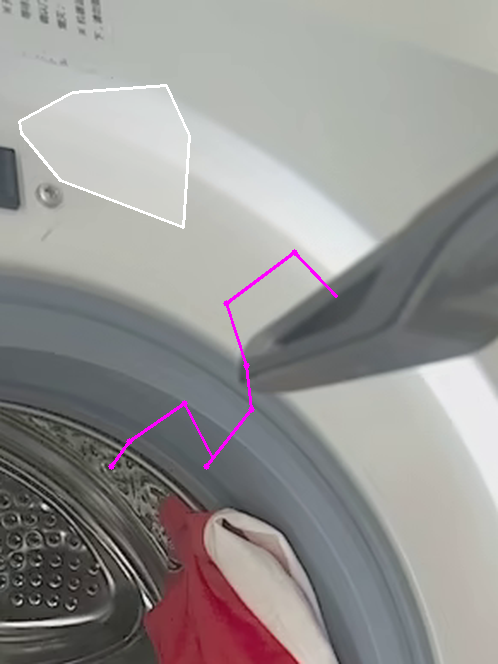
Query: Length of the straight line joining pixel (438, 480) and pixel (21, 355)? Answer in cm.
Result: About 17.6 centimetres.
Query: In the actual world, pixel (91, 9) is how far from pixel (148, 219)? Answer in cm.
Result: About 6.6 centimetres.
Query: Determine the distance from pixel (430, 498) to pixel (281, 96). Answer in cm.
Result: About 16.2 centimetres.
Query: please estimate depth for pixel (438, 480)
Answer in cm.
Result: About 34.4 centimetres.
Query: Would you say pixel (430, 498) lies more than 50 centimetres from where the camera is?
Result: No.
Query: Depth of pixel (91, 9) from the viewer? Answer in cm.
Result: About 30.1 centimetres.
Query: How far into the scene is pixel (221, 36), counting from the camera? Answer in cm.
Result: About 33.4 centimetres.
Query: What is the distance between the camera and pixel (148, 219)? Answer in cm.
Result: About 30.4 centimetres.
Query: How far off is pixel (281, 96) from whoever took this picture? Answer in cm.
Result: About 34.3 centimetres.
